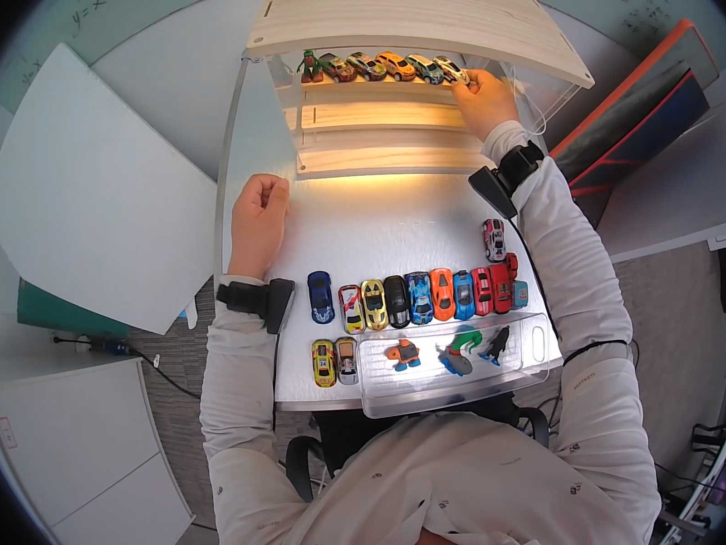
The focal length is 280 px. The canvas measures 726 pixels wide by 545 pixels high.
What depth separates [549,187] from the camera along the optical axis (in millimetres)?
243

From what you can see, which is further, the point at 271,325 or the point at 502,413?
the point at 502,413

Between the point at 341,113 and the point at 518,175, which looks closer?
the point at 518,175

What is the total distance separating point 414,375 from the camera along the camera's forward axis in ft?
1.189

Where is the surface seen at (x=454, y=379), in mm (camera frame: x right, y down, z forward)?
(129, 154, 363)

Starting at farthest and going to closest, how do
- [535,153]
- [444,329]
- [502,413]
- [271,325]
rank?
[502,413], [444,329], [271,325], [535,153]

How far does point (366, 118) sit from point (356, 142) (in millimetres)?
50

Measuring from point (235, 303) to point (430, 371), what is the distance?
273 mm

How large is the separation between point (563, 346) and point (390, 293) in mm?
228

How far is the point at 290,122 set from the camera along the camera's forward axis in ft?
1.132

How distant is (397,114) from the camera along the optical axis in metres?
0.349

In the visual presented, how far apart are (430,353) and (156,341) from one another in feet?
4.030

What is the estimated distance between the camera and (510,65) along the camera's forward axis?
43.4 cm

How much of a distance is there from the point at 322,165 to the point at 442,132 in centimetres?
20.1

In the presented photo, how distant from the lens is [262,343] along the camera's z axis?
328mm

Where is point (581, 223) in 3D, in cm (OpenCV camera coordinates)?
(23.3, -5.2, 22.8)

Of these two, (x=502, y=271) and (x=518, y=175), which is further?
(x=502, y=271)

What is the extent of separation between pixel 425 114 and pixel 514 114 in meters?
0.134

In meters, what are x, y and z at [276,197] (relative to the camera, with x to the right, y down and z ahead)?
(-0.107, -0.090, 0.322)

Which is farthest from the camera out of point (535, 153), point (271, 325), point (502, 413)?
point (502, 413)

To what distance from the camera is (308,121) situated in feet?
1.138

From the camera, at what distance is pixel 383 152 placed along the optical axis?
1.275ft

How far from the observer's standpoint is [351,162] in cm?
38.8
